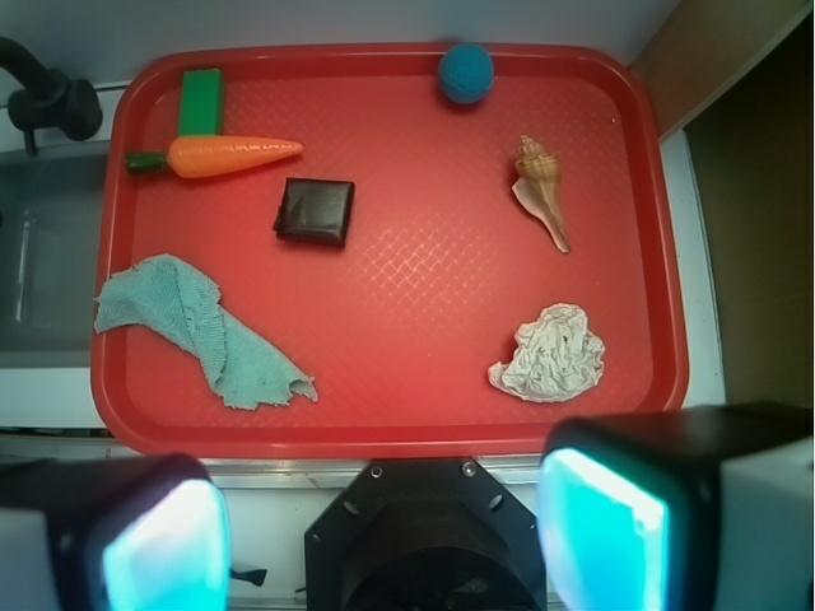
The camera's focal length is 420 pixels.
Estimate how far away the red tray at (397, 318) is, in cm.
30.3
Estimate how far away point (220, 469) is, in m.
0.293
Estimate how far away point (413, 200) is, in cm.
31.3
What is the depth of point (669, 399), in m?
0.283
